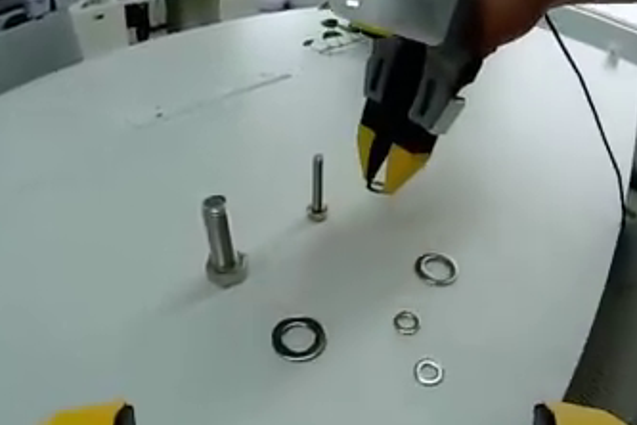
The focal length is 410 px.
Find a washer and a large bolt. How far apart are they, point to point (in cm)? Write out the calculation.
Washer: at (285, 326), depth ≈ 26.5 cm
Large bolt: at (226, 263), depth ≈ 28.4 cm
Gap in the image plane ≈ 6.0 cm
Depth gap = 28.4 − 26.5 = 1.9 cm
Distance = √(gap in the image plane² + depth gap²) = √(6.0² + 1.9²) = 6.3 cm
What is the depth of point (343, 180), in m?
0.41
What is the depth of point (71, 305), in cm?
26.5
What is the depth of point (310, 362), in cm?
24.3
